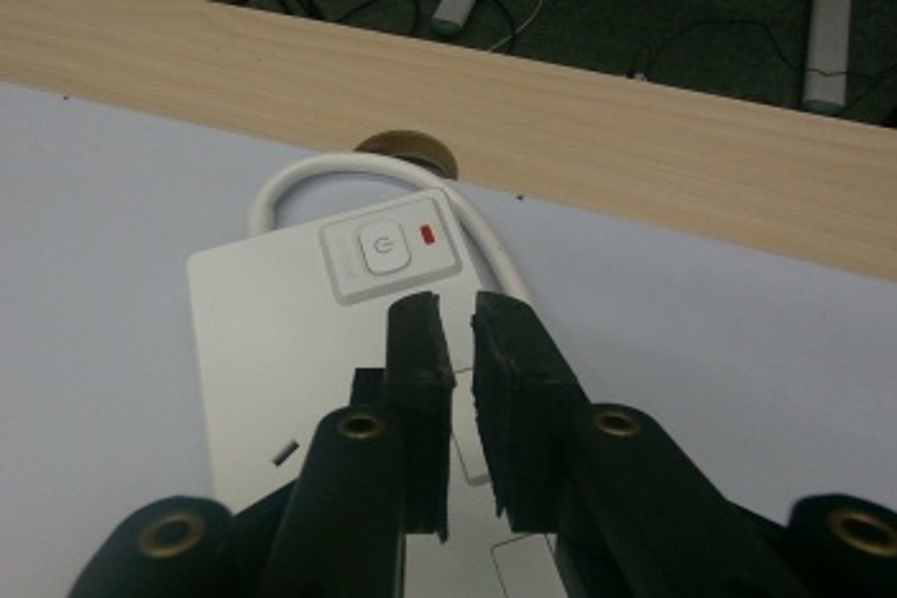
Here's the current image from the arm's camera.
Question: The switch @ (x=384, y=249) — how wide is it in reality? Report lengths in millimeters.
Answer: Approx. 13 millimeters

Question: I want to know how far the switch @ (x=384, y=249) is from the camera. Report lengths in millimeters.
Answer: Approx. 167 millimeters

